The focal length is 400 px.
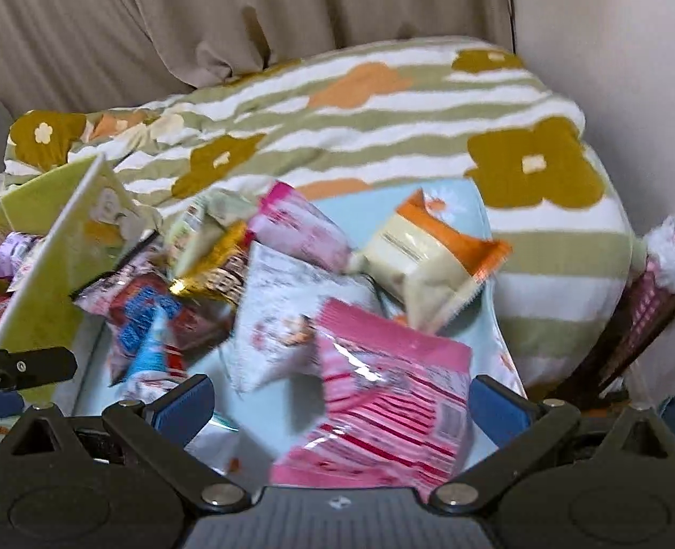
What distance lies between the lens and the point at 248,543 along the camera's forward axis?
1.74 inches

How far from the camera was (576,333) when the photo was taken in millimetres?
542

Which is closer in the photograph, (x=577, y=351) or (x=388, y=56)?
(x=577, y=351)

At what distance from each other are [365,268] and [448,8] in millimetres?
1280

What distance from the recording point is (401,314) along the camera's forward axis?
0.29 meters

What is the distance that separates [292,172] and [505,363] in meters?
0.66

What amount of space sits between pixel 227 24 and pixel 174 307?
3.996ft

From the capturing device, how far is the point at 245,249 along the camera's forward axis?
307mm

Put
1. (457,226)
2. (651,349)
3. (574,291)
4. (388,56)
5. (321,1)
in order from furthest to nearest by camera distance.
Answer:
(321,1), (388,56), (651,349), (574,291), (457,226)

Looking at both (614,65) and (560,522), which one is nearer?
(560,522)

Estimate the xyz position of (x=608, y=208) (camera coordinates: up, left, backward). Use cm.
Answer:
(11.1, -44.2, -53.5)

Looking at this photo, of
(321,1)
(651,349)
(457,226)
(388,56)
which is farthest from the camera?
(321,1)

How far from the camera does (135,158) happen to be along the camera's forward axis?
1014 millimetres

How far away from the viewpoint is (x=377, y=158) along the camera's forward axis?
76.4 cm

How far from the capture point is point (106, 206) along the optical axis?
1.282 ft

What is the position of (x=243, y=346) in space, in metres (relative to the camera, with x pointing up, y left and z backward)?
(-0.045, 0.060, -0.245)

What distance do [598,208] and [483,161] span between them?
230 mm

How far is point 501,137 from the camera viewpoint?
2.302 ft

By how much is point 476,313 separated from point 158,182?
34.95 inches

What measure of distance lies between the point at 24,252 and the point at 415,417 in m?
0.49

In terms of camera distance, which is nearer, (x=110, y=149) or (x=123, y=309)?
(x=123, y=309)

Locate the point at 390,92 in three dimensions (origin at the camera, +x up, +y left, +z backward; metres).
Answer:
(0.443, -0.129, -0.895)

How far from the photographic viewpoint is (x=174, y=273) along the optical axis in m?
0.33
